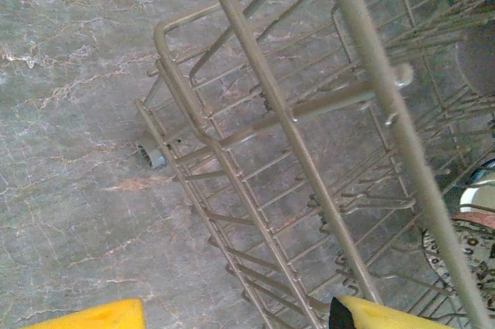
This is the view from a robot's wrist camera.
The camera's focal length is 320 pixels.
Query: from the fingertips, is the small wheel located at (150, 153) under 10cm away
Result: no
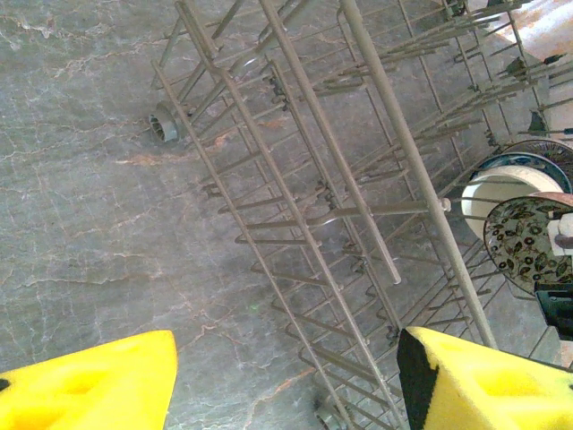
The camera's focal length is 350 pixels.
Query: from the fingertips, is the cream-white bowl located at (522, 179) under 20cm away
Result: no
